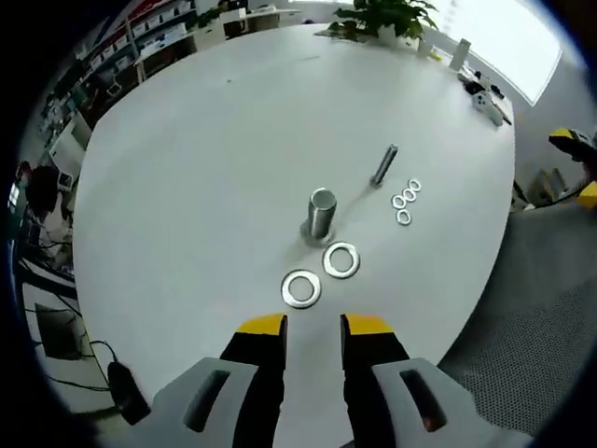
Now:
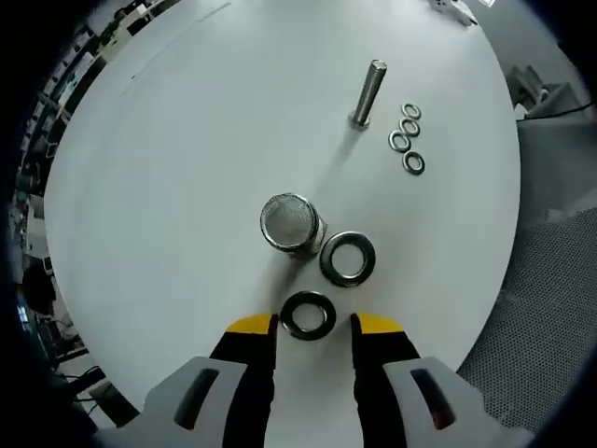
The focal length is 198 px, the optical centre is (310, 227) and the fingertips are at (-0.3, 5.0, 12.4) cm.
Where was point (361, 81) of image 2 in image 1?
[382, 156]
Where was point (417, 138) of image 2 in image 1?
[412, 204]
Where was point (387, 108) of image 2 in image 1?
[398, 180]
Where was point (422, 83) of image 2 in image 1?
[435, 165]
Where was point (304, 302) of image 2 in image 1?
[301, 277]
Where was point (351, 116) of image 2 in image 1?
[372, 177]
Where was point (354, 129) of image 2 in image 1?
[370, 185]
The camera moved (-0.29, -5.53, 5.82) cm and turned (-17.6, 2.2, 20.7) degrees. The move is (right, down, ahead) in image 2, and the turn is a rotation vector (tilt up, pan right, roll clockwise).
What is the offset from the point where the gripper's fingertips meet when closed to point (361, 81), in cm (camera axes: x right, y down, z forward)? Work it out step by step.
In image 1: (382, 156)
Lens distortion: too large to triangulate
Depth ~ 13.4 cm
Right of the camera ~ 4.4 cm
Down from the camera ~ -12.8 cm
From the fingertips = (right, down, depth) - fingertips = (4.4, -12.8, 13.4) - (-0.3, 5.0, 12.4) = (4.7, -17.8, 1.0) cm
Would closing now pinch that exact spot? no
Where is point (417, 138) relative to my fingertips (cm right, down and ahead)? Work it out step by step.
In image 1: (412, 204)
Lens distortion: too large to triangulate
Depth ~ 13.0 cm
Right of the camera ~ 8.5 cm
Down from the camera ~ -7.2 cm
From the fingertips = (right, down, depth) - fingertips = (8.5, -7.2, 13.0) - (-0.3, 5.0, 12.4) = (8.8, -12.2, 0.6) cm
Would closing now pinch that exact spot? no
